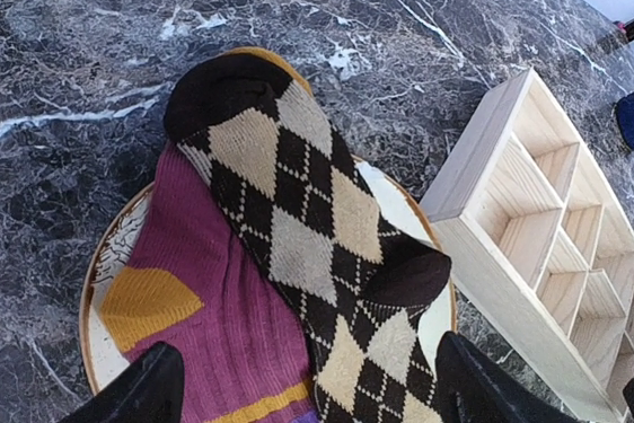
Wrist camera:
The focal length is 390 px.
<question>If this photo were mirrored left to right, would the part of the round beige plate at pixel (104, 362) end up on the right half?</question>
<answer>Yes</answer>
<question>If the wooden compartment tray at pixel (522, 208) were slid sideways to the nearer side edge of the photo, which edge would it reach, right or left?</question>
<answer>Right</answer>
